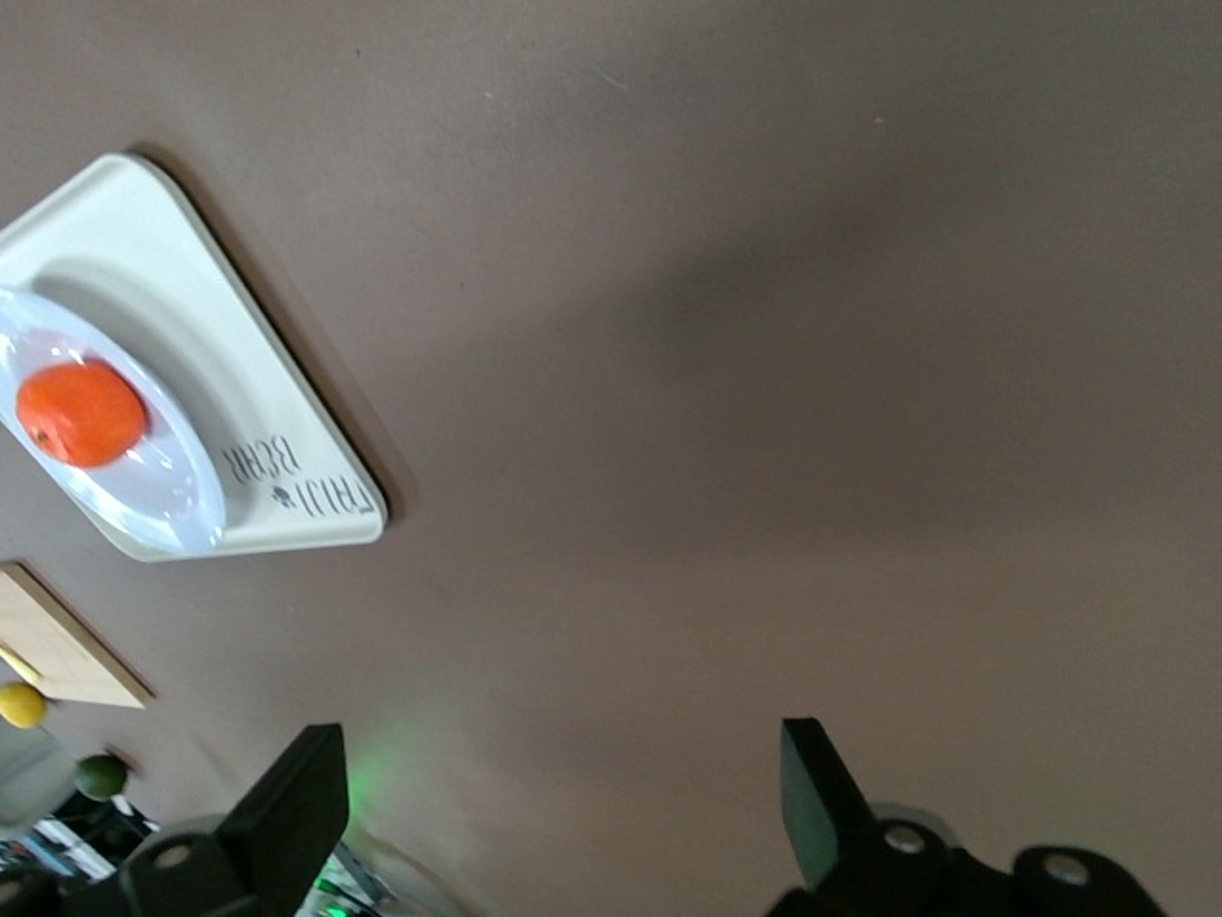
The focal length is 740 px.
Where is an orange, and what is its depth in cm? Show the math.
Pixel: (83, 415)
Edge pixels: (42, 449), (117, 375)
Span in pixels = √((117 − 42)² + (449 − 375)²) = 105 px
True span ≈ 6.8 cm
Distance from the camera = focal length × true span / span in pixels = 740 × 6.8 / 105 = 47.9 cm
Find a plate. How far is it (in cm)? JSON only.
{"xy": [159, 495], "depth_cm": 60.8}
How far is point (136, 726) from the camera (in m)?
1.08
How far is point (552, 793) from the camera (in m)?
0.64
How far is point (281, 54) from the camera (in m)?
0.33
